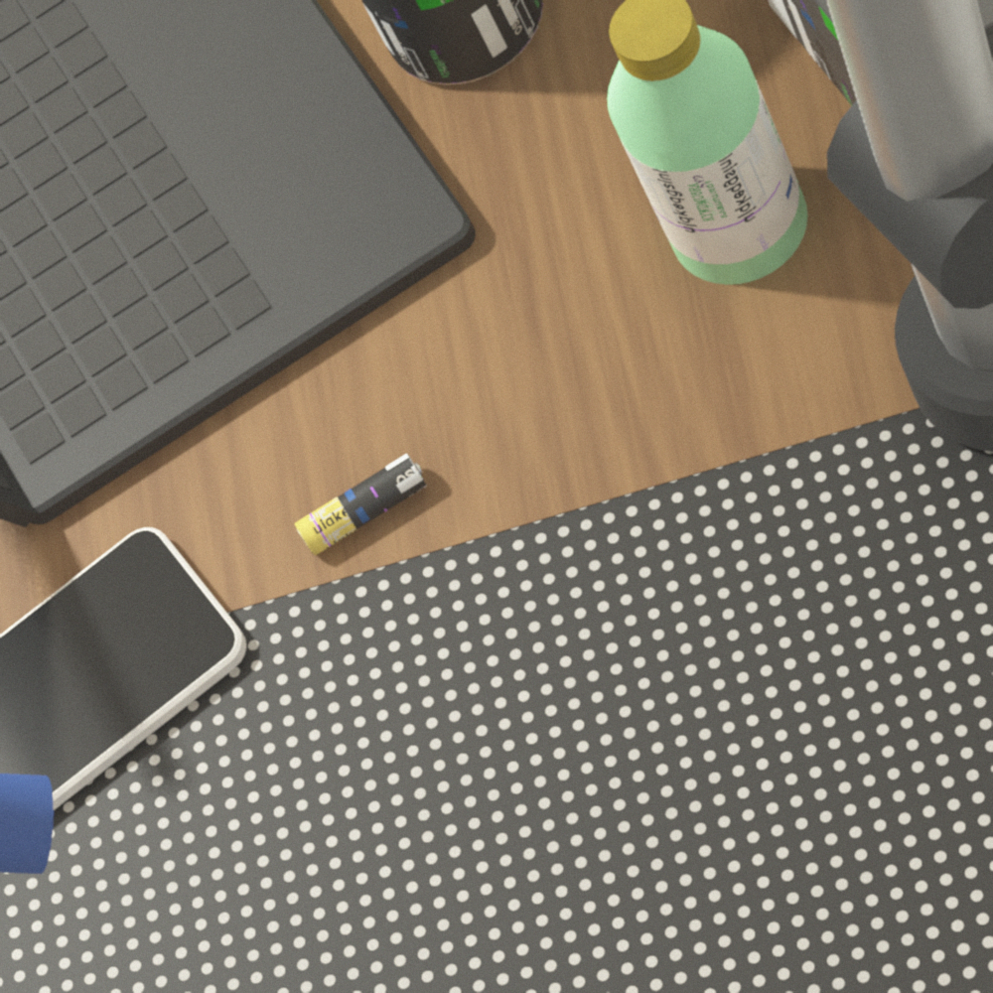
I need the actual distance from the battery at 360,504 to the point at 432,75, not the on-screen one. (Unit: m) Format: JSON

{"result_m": 0.19}

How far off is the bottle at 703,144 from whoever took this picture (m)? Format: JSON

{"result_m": 1.43}

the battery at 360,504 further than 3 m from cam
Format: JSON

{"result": false}

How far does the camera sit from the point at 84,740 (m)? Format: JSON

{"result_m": 1.49}

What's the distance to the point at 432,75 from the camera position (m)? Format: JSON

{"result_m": 1.59}

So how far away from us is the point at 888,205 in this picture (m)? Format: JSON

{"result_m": 1.34}

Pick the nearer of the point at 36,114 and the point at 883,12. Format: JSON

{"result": "point at 883,12"}

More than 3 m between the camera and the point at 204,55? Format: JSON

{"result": false}

